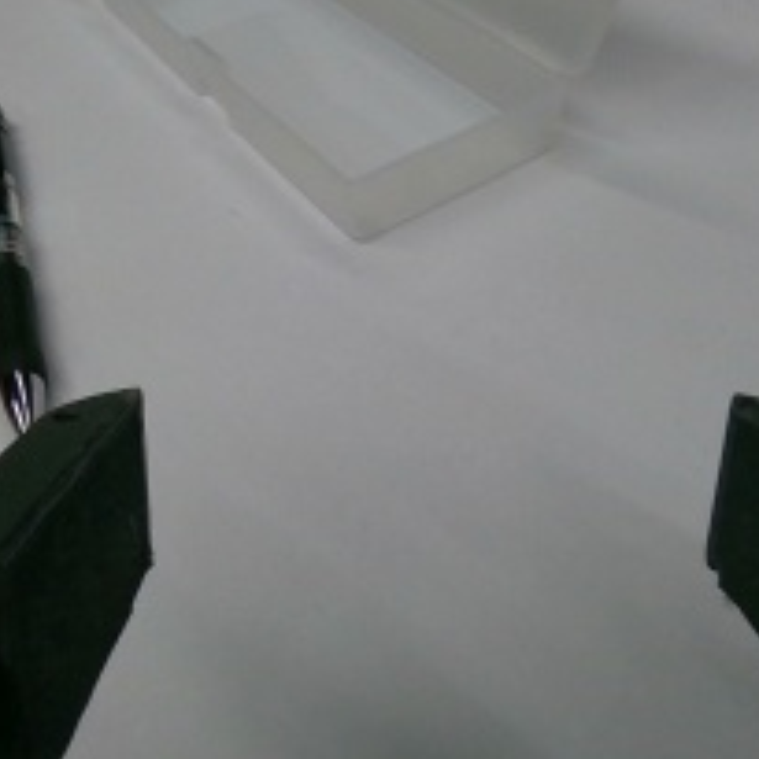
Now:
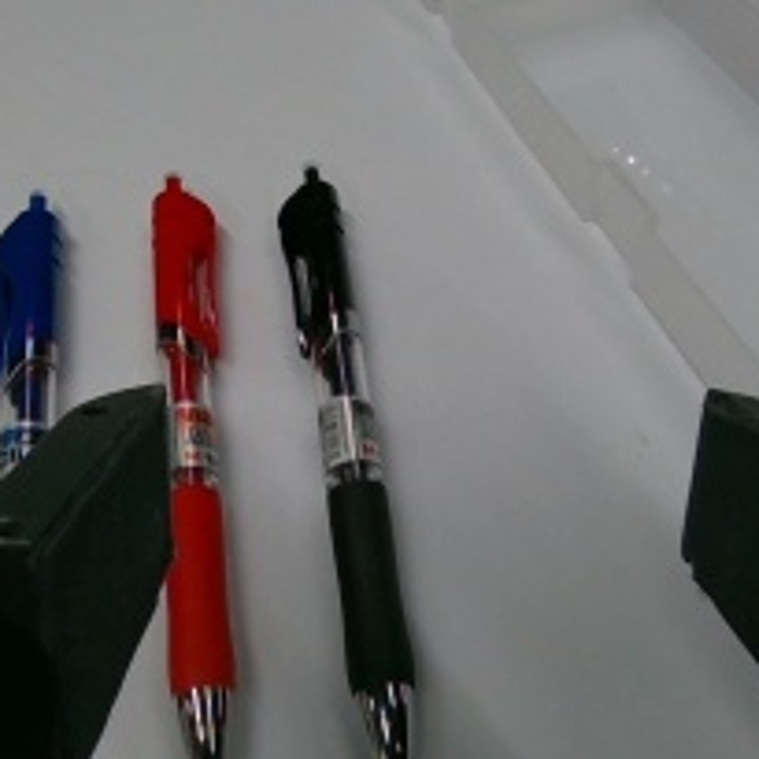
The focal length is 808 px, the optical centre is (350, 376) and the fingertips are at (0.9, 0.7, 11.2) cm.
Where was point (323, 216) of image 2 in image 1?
out of view
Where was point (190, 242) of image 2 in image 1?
out of view
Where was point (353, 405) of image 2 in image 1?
[1, 223]
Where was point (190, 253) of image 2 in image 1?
out of view
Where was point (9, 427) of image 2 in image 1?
out of view
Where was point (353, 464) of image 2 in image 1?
out of view
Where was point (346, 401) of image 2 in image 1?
out of view
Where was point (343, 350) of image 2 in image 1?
out of view
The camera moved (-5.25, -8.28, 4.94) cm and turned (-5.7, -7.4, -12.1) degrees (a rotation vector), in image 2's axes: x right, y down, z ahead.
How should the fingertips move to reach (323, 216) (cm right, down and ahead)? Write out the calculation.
In image 1: out of view, so can't triangulate
Estimated depth ≈ 19.8 cm
Right of the camera = (x - centre x) · depth / focal length = (323 - 350) · 19.8 / 808 = -0.7 cm
Down from the camera = (y - centre y) · depth / focal length = (216 - 376) · 19.8 / 808 = -3.9 cm
From the fingertips = (right, down, depth) - fingertips = (-0.7, -3.9, 19.8) - (0.9, 0.7, 11.2) = (-1.6, -4.6, 8.6) cm
Would the fingertips close on that exact spot? no
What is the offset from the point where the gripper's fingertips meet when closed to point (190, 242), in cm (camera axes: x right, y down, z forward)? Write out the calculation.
In image 1: out of view, so can't triangulate
Estimated depth ≈ 19.7 cm
Right of the camera = (x - centre x) · depth / focal length = (190 - 350) · 19.7 / 808 = -3.9 cm
Down from the camera = (y - centre y) · depth / focal length = (242 - 376) · 19.7 / 808 = -3.3 cm
From the fingertips = (right, down, depth) - fingertips = (-3.9, -3.3, 19.7) - (0.9, 0.7, 11.2) = (-4.8, -4.0, 8.5) cm
Would the fingertips close on that exact spot? no
